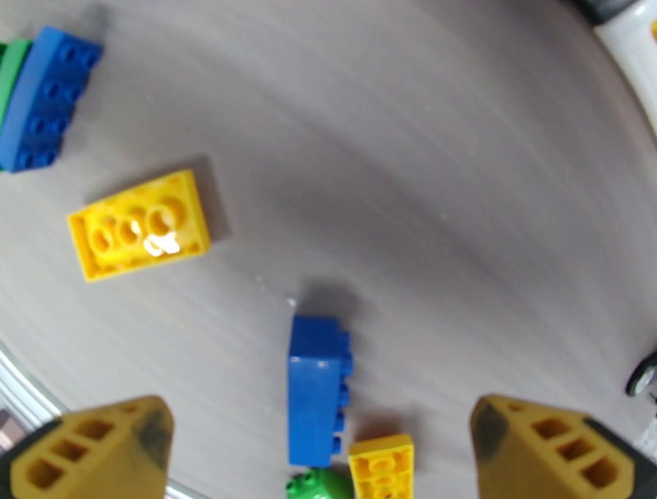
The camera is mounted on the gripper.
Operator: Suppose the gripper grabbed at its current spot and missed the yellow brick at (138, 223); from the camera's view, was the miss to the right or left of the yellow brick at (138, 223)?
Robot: Right
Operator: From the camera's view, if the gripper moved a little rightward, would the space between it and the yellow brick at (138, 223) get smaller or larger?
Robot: Larger
